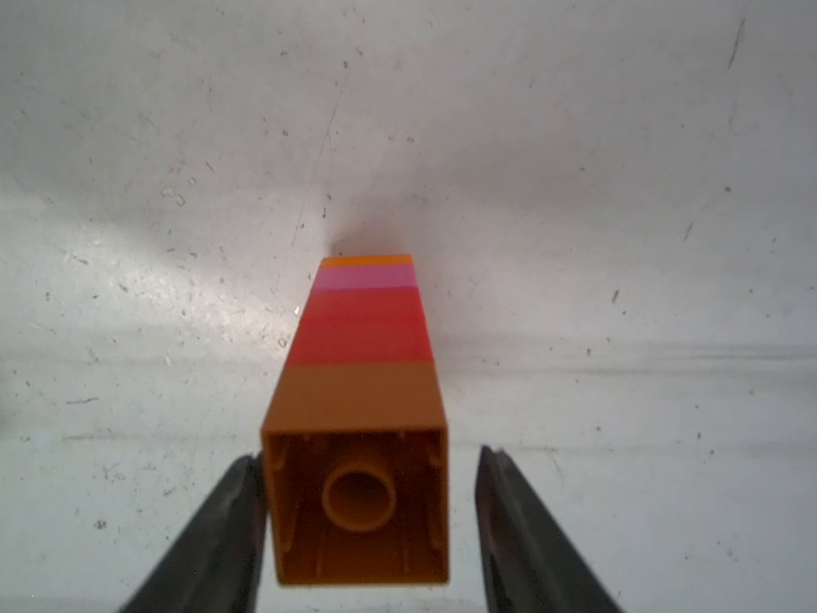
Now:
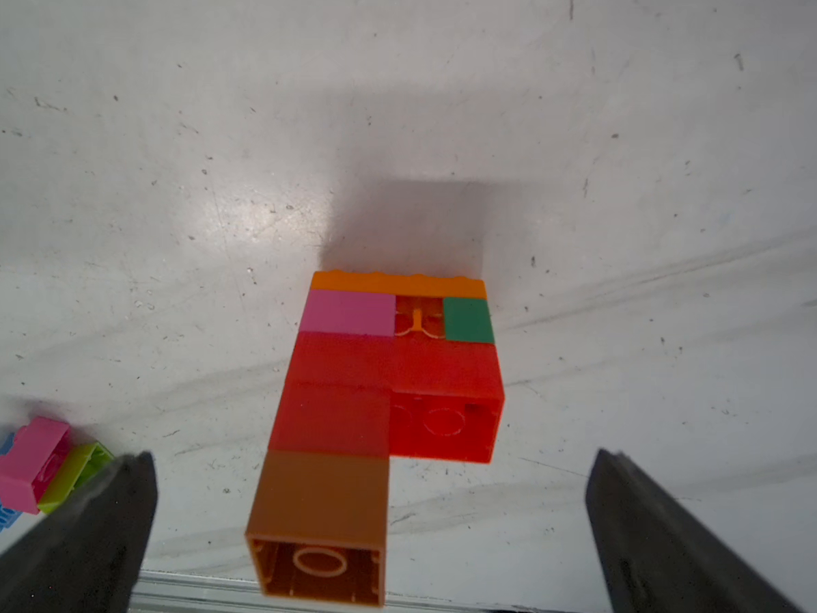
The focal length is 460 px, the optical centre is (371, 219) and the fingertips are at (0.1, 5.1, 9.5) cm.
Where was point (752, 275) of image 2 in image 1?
[795, 382]
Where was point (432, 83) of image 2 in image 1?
[600, 73]
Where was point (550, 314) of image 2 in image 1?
[607, 367]
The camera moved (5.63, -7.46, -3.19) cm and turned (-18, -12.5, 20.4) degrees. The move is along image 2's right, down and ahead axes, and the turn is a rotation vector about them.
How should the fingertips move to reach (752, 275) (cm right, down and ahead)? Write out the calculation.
Same point in image 1: (795, 382)
Lens distortion: small
Corrected for the turn = (795, 382) rotated by (18, 12.5, -20.4) degrees = (1038, 39)
Shift in x = 1038 - 752 = 286 px
Pixels from centre = 1038 - 371 = 667 px
Depth = (focal length · move right - pixels from centre · move ahead) / shift = (460 · 5.63 - 667 · (-3.19)) / 286 = (2589.8 - (-2127.73)) / 286 = 4717.53 / 286 = 16.5 cm
Right of the camera = (x - centre x) · depth / focal length = (752 - 371) · 16.5 / 460 = 13.7 cm
Down from the camera = (y - centre y) · depth / focal length = (275 - 219) · 16.5 / 460 = 2.0 cm
From the fingertips = (right, down, depth) - fingertips = (13.7, 2.0, 16.5) - (0.1, 5.1, 9.5) = (13.6, -3.1, 7.0) cm
Would the fingertips close on that exact spot? no
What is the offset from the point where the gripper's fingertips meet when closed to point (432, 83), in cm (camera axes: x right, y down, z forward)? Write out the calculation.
Same point in image 1: (600, 73)
Lens distortion: small
Corrected for the turn = (600, 73) rotated by (18, 12.5, -20.4) degrees = (687, -279)
Shift in y = -279 - 83 = -362 px
Pixels from centre = -279 - 219 = -498 px
Depth = (focal length · move down - pixels from centre · move ahead) / shift = (460 · (-7.46) - (-498) · (-3.19)) / (-362) = (-3431.6 - 1588.62) / (-362) = -5020.22 / (-362) = 13.9 cm
Right of the camera ≈ 1.8 cm
Down from the camera ≈ -3.8 cm
From the fingertips = (right, down, depth) - fingertips = (1.8, -3.8, 13.9) - (0.1, 5.1, 9.5) = (1.7, -8.9, 4.4) cm
Would the fingertips close on that exact spot? no
